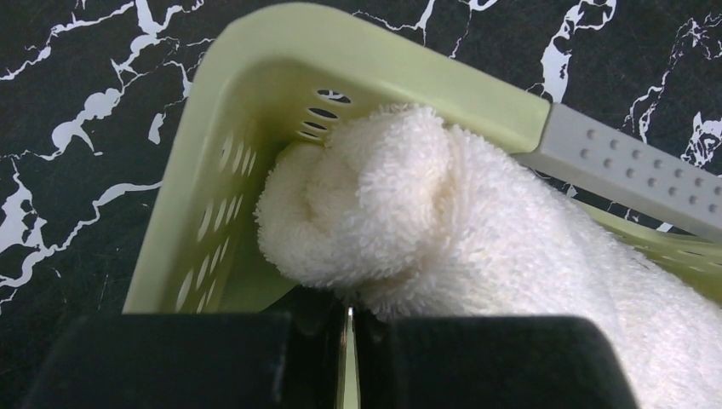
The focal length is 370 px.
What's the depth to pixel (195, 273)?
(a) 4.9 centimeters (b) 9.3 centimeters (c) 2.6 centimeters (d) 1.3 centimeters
(b)
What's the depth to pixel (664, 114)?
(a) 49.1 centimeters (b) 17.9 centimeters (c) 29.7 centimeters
(b)
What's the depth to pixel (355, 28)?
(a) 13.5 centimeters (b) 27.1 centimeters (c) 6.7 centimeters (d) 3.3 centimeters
(c)
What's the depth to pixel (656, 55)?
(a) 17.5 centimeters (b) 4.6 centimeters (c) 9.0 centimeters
(a)
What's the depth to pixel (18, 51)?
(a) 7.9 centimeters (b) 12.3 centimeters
(b)
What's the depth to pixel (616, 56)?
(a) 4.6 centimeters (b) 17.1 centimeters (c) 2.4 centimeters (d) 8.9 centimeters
(b)
